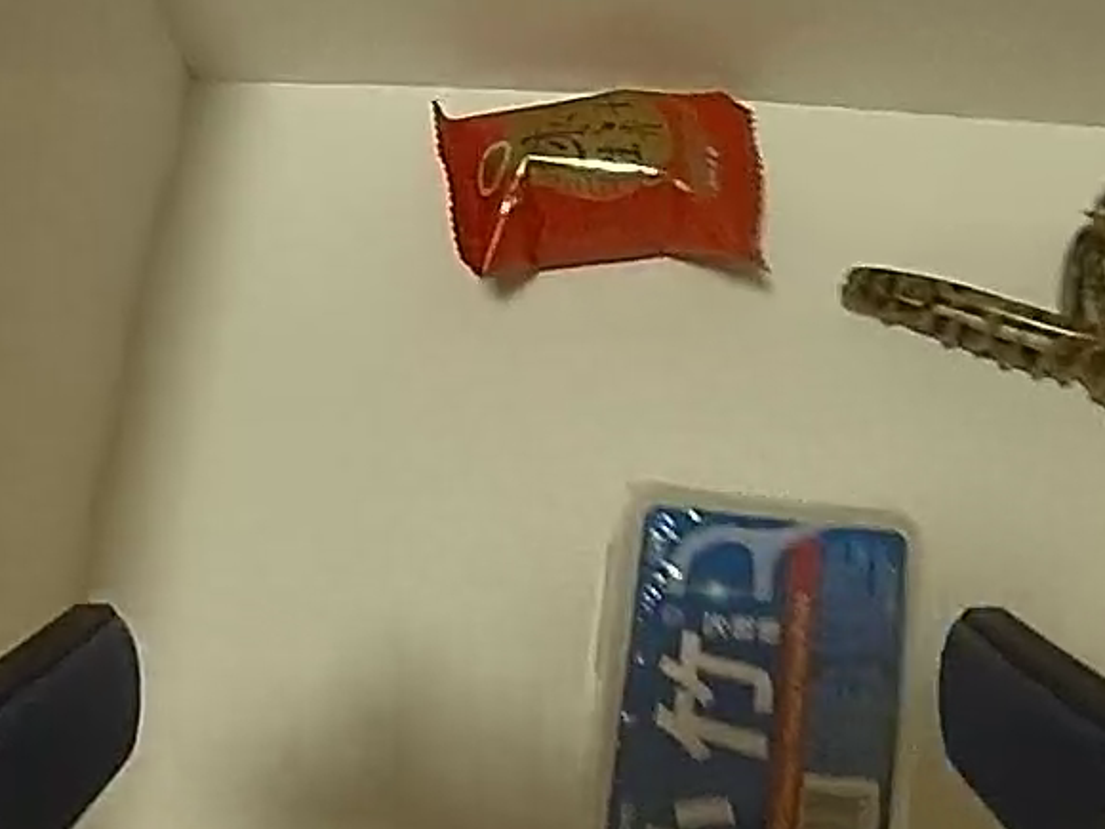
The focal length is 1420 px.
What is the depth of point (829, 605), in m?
0.240
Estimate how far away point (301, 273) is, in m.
0.308
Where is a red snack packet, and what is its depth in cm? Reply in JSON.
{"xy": [633, 170], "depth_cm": 28.6}
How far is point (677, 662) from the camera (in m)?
0.235
